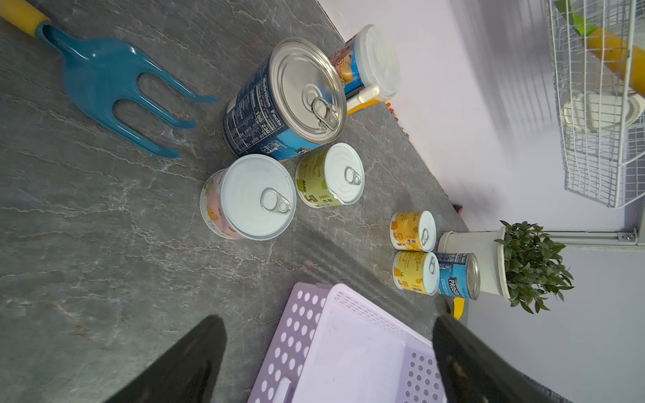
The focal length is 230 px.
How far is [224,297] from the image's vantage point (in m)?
0.239

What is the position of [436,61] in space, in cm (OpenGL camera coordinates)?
(21.0, 24.3, -42.8)

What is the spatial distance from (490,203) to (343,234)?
589 millimetres

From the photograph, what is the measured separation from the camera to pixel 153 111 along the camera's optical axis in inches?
8.16

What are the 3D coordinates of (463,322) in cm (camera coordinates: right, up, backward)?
(42.6, -35.9, -70.0)

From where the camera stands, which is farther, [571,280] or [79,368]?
[571,280]

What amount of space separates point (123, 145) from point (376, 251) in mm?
379

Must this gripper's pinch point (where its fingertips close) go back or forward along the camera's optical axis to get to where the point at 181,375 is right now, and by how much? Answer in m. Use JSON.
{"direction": "back", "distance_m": 0.020}

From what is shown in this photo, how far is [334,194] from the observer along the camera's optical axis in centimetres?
27.7

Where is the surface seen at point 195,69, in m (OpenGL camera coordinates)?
(-0.138, 0.128, -0.240)

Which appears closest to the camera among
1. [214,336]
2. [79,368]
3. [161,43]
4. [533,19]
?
[214,336]

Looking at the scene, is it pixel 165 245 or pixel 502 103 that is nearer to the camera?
pixel 165 245

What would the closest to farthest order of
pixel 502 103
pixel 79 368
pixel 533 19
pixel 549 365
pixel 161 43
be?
pixel 79 368, pixel 161 43, pixel 533 19, pixel 502 103, pixel 549 365

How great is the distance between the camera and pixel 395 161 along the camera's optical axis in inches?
19.76

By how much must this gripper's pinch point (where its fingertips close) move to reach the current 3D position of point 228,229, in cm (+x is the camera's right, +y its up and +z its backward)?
(-8.6, 2.5, -10.5)

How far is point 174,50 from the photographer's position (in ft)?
0.748

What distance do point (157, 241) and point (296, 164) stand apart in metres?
0.179

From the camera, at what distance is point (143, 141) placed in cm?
19.9

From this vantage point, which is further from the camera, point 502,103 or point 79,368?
point 502,103

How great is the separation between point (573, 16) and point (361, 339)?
0.460m

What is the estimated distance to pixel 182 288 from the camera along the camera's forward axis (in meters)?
0.214

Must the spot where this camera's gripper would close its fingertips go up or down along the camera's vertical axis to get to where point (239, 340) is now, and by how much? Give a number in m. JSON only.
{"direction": "down", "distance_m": 0.093}

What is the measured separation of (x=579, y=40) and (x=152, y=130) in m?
0.435

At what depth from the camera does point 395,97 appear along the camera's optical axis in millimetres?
512

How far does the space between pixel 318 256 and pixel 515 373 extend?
277 millimetres

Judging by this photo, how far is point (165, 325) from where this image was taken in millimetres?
203

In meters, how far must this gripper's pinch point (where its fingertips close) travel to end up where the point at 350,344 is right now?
0.308
